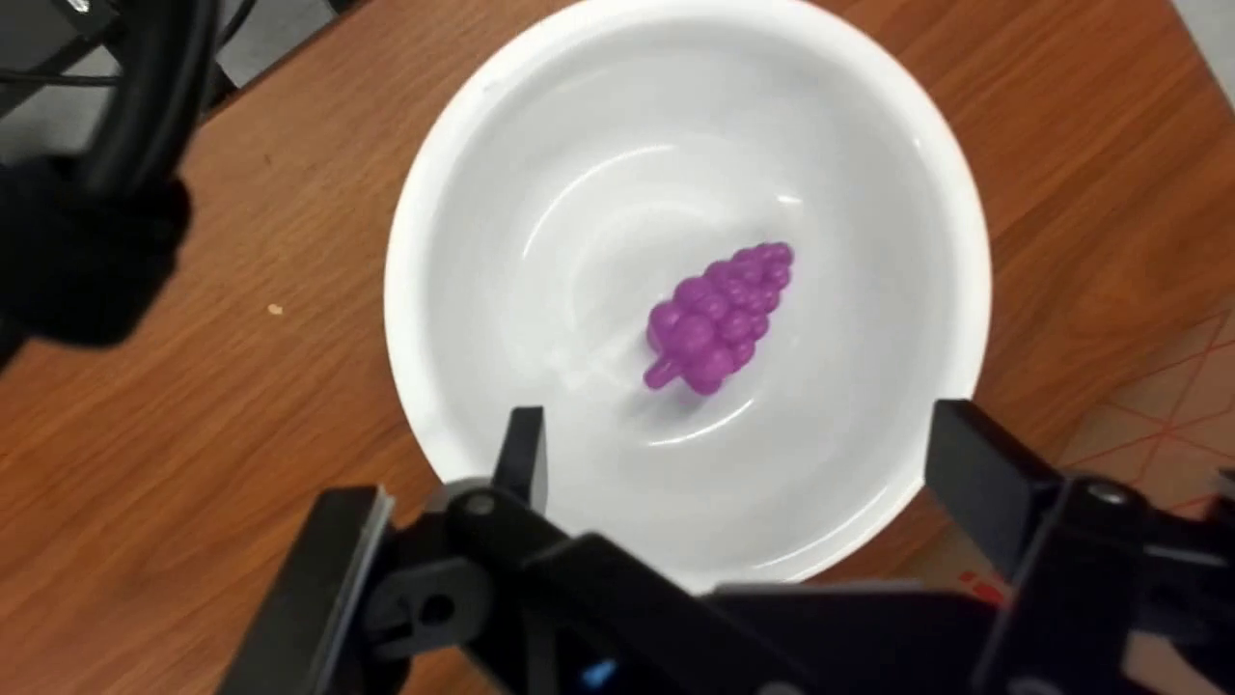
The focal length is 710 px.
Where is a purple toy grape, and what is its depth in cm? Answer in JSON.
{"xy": [718, 315], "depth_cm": 27.2}
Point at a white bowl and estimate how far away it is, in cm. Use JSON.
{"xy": [481, 193], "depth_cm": 25.0}
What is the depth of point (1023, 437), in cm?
33.3
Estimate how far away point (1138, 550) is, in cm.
9.5
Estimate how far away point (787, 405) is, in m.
0.299
